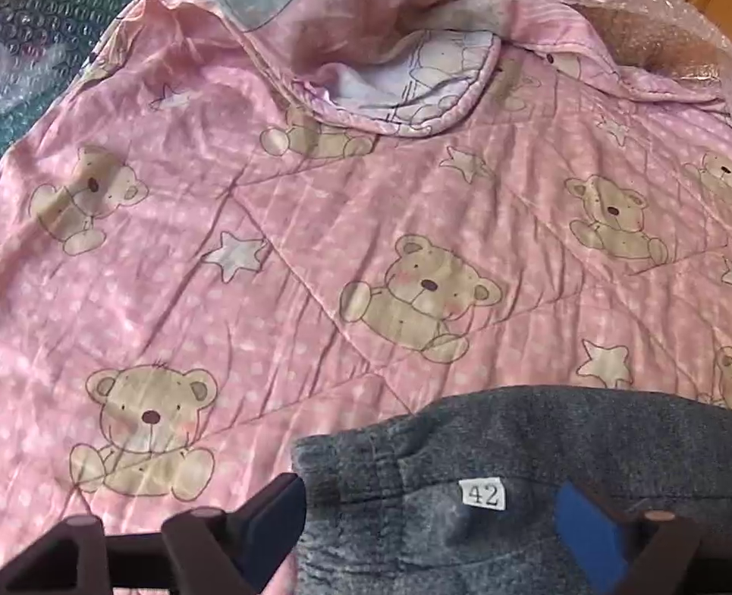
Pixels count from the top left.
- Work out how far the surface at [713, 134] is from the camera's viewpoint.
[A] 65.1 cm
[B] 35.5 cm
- B
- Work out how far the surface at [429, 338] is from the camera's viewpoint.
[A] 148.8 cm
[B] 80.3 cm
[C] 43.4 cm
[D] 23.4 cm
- D
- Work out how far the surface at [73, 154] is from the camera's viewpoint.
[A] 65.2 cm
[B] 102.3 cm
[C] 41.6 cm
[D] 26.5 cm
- D
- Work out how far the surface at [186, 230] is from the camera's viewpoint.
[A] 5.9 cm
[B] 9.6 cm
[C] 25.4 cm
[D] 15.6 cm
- C
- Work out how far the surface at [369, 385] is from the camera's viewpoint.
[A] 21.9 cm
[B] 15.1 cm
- A
